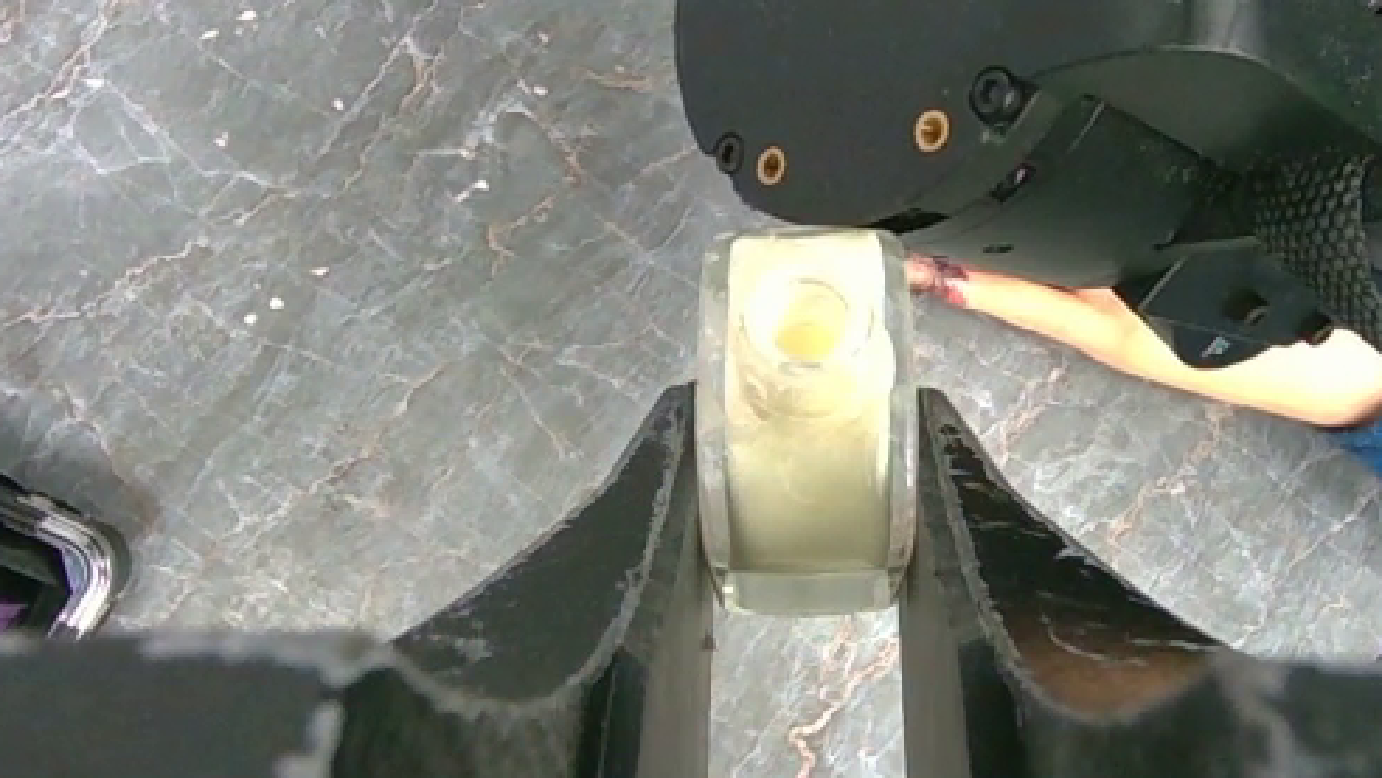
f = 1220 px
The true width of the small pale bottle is 2.2 centimetres.
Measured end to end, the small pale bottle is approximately 4.0 centimetres.
